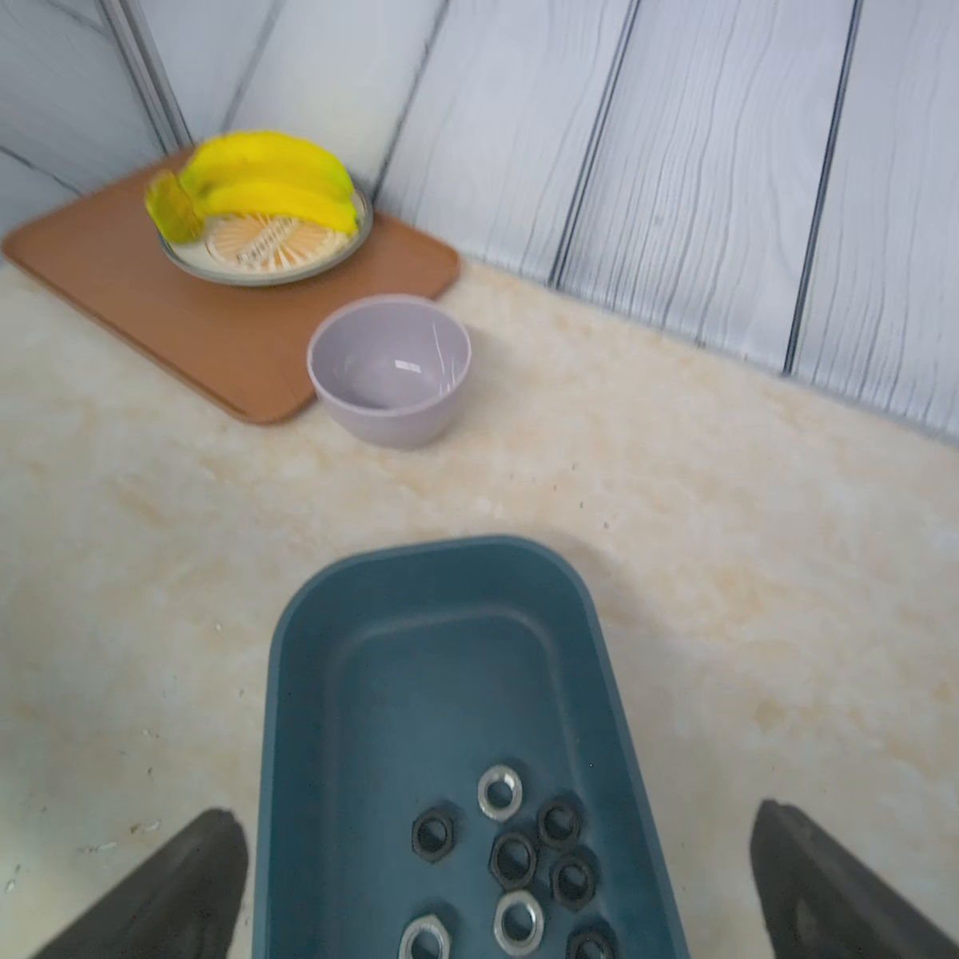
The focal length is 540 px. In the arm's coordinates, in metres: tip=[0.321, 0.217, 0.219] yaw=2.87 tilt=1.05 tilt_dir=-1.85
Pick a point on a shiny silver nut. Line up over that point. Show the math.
Shiny silver nut: pixel (498, 784)
Spot straight below the gripper: (493, 867)
Gap right in the picture ≈ 0.001 m
Gap up in the picture ≈ 0.036 m
Picture right, in the arm's axes = (cos(yaw), sin(yaw)) = (cos(2.87), sin(2.87)) = (-0.963, 0.268)
Picture up, in the arm's axes = (-sin(yaw), cos(yaw)) = (-0.268, -0.963)
Move = gap right × picture right + gap up × picture up = 0.001 × (-0.963, 0.268) + 0.036 × (-0.268, -0.963) = (-0.011, -0.034) m
Goal = tip + move = (0.321, 0.217) + (-0.011, -0.034) = (0.310, 0.183) m
Distance to move = √((-0.011)² + (-0.034)²) = 0.036 m
Lined up already (within 0.02 m)? 0.036 ≥ 0.02, so no
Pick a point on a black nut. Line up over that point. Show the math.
Black nut: pixel (514, 857)
Spot straight below the gripper: (493, 867)
Gap right in the picture ≈ 0.010 m
Gap up in the picture ≈ 0.005 m
Picture right, in the arm's axes = (cos(yaw), sin(yaw)) = (cos(2.87), sin(2.87)) = (-0.963, 0.268)
Picture up, in the arm's axes = (-sin(yaw), cos(yaw)) = (-0.268, -0.963)
Move = gap right × picture right + gap up × picture up = 0.010 × (-0.963, 0.268) + 0.005 × (-0.268, -0.963) = (-0.011, -0.002) m
Goal = tip + move = (0.321, 0.217) + (-0.011, -0.002) = (0.310, 0.215) m
Distance to move = √((-0.011)² + (-0.002)²) = 0.011 m
Lined up already (within 0.02 m)? 0.011 < 0.02, so yes
